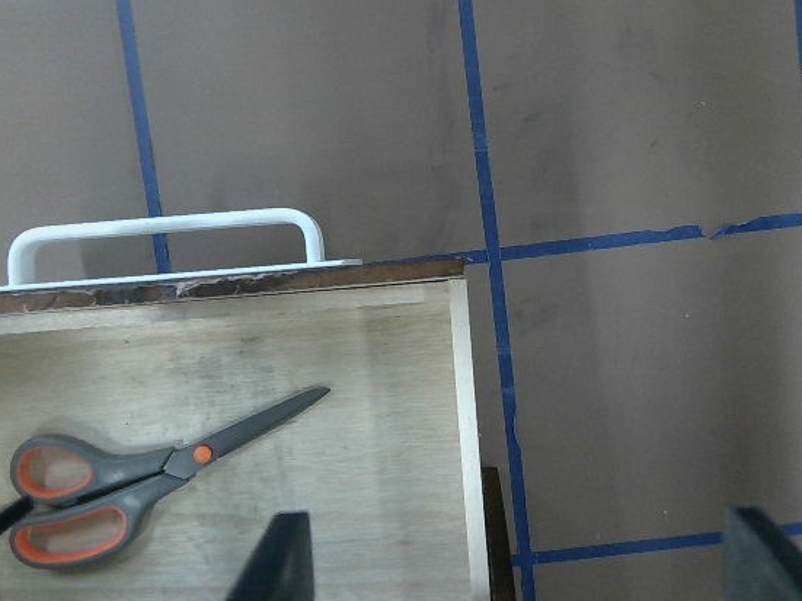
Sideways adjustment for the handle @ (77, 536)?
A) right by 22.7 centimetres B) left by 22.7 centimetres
B)

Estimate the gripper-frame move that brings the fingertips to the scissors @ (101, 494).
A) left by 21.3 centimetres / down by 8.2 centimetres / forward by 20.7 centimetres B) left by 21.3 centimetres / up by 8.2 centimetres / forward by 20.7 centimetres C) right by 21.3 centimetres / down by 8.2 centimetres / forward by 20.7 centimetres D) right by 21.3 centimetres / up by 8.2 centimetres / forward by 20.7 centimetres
A)

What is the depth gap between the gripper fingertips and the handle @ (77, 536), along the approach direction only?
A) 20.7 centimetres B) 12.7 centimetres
A)

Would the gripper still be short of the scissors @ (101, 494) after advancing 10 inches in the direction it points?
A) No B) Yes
A)

